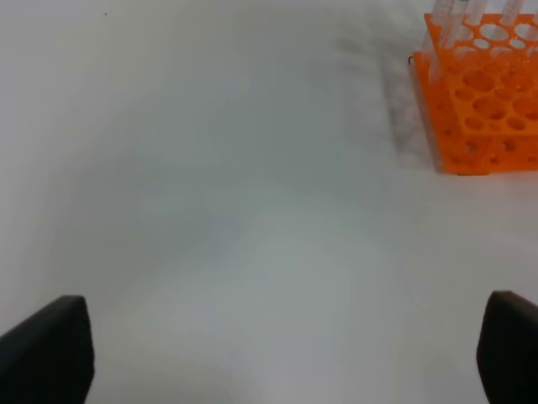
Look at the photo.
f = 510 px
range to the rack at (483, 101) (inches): 16.0
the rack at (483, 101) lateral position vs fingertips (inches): 6.5 to the right
